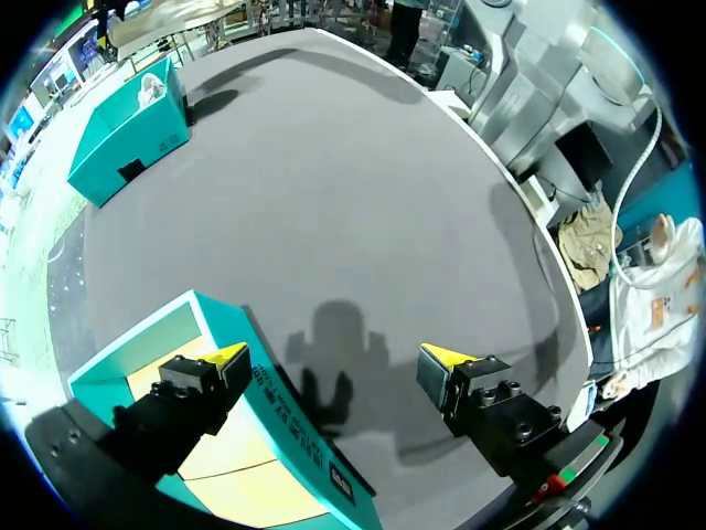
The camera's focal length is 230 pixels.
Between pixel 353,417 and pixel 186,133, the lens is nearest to pixel 353,417.
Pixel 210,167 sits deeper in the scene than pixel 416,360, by 5.7 cm.
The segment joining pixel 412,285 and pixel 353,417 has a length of 21.1 cm.
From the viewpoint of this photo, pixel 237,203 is 34.5 cm away.
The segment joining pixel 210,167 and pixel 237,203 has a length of 11.8 cm.
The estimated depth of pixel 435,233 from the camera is 36.6 cm.
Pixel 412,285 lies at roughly 33.6 cm from the camera.
